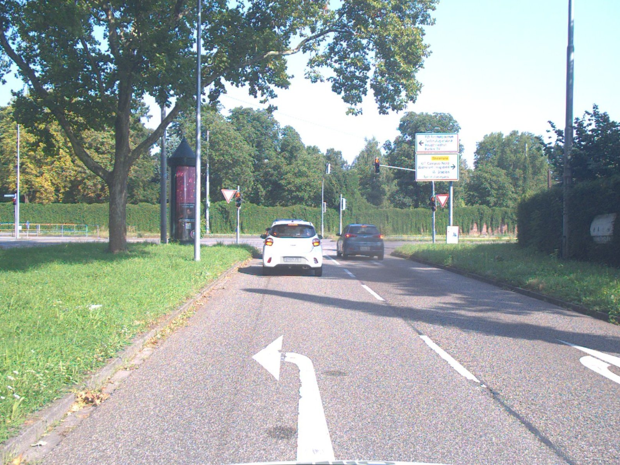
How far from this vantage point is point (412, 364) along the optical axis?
6853mm

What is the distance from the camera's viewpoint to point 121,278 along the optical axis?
40.9 ft

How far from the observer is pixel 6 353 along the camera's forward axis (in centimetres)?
563

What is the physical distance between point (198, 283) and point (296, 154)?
6447 centimetres

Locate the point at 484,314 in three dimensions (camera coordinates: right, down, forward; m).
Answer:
(2.96, 1.32, 10.62)

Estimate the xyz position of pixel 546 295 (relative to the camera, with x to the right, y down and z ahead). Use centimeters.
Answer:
(495, 126, 1308)

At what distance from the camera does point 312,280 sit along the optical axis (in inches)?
633

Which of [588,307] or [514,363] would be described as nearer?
[514,363]

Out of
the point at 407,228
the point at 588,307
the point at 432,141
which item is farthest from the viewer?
the point at 407,228

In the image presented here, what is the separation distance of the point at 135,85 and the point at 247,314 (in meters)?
12.1

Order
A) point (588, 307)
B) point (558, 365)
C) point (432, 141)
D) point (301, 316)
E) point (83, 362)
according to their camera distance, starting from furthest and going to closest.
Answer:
point (432, 141)
point (588, 307)
point (301, 316)
point (558, 365)
point (83, 362)

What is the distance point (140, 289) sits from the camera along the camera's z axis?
10947mm

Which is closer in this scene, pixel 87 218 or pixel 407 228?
pixel 87 218

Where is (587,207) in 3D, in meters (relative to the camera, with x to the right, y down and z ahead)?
(9.07, -0.78, 20.40)

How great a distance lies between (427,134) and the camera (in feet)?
106

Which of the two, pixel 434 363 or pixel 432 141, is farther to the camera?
pixel 432 141

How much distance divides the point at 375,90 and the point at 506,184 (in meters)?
56.4

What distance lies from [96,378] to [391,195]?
72350 millimetres

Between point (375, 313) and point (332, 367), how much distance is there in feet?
12.8

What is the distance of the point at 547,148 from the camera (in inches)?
901

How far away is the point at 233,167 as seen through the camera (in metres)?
68.2

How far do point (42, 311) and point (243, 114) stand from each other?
70.6 m

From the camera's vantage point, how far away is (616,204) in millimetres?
18203
